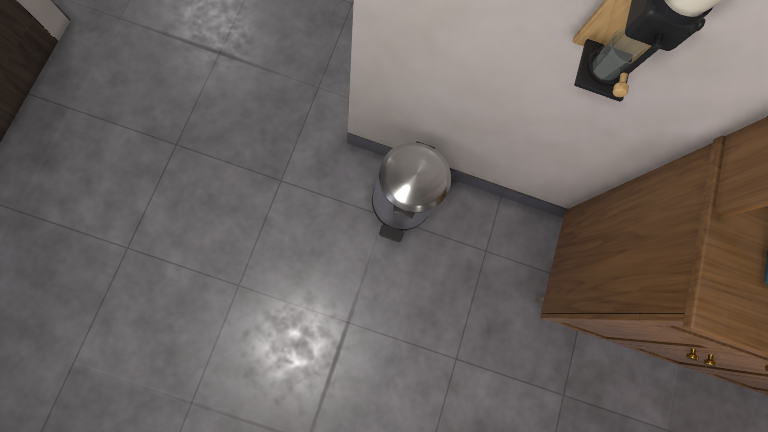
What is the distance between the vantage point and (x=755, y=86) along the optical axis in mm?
916

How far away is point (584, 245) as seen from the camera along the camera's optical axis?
1.602m

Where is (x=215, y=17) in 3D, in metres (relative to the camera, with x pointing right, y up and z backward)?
(-0.742, 0.874, -1.988)

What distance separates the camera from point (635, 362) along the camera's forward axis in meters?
1.844

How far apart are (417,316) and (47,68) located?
6.007 ft

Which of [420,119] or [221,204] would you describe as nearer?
[420,119]

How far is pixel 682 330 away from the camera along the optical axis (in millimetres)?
1141

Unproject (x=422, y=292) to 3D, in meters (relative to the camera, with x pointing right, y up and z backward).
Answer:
(0.155, -0.308, -1.821)

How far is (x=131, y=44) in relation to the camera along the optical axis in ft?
6.314

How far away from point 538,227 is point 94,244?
1.785 metres

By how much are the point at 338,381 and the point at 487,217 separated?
0.895m

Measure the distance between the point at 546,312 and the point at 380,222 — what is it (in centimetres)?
73.3

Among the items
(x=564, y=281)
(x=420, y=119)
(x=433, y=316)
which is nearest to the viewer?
(x=420, y=119)

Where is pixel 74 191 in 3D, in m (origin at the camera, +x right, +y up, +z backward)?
(-1.216, 0.096, -1.774)

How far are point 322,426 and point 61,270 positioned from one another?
1.147 meters

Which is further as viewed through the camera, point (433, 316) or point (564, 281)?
point (433, 316)

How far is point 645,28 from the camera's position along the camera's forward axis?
2.386ft

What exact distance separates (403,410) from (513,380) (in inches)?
17.74

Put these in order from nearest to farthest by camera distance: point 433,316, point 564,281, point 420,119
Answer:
point 420,119 → point 564,281 → point 433,316

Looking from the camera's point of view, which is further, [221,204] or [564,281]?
[221,204]

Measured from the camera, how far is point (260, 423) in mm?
1662

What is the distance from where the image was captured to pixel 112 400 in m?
1.632

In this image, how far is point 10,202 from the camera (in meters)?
1.742
